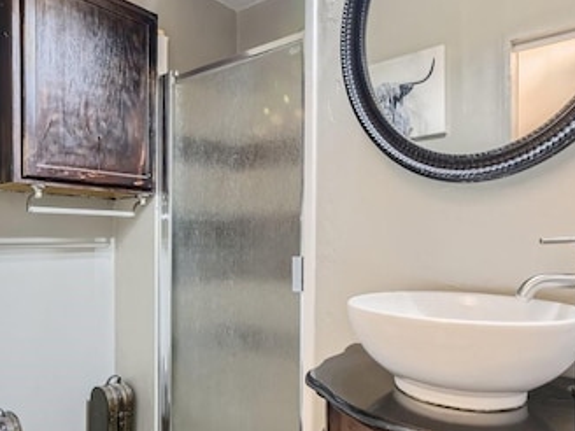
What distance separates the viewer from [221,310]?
1972 mm

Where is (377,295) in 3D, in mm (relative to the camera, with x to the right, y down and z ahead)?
(216, 202, 1221)

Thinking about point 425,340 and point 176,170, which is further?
point 176,170

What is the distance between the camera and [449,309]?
1198 mm

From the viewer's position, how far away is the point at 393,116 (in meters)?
1.39

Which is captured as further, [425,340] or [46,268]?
[46,268]

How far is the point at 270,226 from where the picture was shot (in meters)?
1.83

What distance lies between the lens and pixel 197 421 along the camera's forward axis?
2.03 m

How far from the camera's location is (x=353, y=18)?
1.47 m

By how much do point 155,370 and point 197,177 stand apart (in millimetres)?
915

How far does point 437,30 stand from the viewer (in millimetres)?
1368

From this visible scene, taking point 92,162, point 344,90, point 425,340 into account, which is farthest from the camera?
point 92,162

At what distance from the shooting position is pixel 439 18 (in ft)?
4.49

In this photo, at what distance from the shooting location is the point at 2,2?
5.28 ft

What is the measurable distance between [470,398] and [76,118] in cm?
160

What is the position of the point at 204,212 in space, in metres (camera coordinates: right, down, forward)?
(-0.38, -0.01, 2.03)

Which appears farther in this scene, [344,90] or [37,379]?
[37,379]

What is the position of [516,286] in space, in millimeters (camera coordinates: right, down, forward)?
(530, 171, 1202)

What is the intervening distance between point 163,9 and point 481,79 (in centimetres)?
182

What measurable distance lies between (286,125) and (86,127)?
31.0 inches

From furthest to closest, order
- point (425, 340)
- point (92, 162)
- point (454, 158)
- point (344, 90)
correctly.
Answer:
point (92, 162) > point (344, 90) > point (454, 158) > point (425, 340)

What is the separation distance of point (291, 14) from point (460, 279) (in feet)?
6.62

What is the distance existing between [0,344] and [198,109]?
1319 mm
